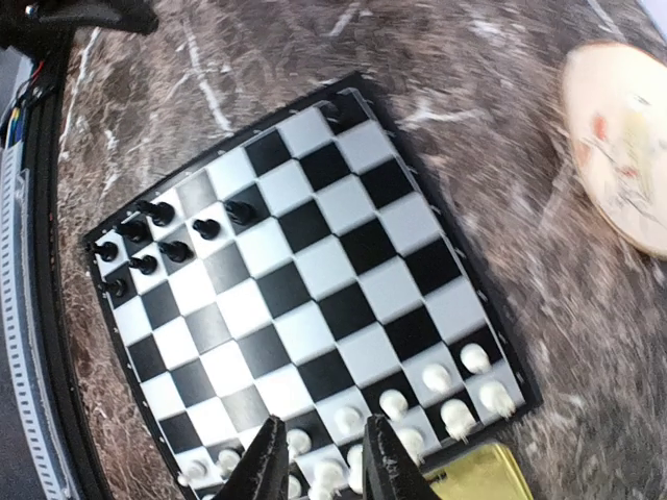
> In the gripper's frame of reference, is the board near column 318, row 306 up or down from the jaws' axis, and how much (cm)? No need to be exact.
5 down
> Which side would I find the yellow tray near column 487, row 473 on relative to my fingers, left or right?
right
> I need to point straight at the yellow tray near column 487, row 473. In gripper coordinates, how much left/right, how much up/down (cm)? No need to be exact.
12 to the right; 15 down
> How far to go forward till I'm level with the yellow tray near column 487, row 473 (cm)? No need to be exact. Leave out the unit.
6
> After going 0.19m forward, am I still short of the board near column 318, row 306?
No.
